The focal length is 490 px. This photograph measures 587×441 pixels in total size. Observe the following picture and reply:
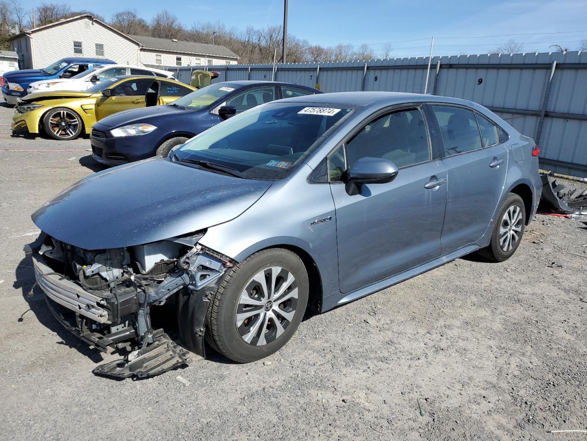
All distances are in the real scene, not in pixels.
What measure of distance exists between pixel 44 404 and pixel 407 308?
276cm

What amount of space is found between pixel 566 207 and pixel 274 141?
5.46m

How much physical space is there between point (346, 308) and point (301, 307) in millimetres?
880

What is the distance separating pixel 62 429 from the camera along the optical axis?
2.54 m

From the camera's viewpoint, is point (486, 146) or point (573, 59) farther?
point (573, 59)

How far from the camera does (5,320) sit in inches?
141

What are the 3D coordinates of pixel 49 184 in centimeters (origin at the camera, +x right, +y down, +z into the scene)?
(-377, -56, 758)

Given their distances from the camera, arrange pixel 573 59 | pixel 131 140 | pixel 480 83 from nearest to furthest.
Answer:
pixel 131 140 < pixel 573 59 < pixel 480 83

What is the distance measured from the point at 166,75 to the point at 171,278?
16.3 metres

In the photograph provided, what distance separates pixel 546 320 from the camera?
13.3ft

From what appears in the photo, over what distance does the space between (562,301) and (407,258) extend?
1.61 meters

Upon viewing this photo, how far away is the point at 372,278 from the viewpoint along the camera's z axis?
12.3 feet

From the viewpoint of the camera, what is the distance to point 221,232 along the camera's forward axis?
292cm

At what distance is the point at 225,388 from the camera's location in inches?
116

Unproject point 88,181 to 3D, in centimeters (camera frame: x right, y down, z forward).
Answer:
(-161, -30, 385)

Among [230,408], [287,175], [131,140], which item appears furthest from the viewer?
[131,140]

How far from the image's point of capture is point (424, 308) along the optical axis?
418 cm

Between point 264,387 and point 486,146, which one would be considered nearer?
point 264,387

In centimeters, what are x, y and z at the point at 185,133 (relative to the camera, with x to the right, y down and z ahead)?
(-176, -142, 802)

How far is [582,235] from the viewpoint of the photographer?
643 centimetres

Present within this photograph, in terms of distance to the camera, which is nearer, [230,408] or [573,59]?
[230,408]

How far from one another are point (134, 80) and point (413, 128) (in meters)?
9.66

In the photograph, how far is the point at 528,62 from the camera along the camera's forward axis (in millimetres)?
11031
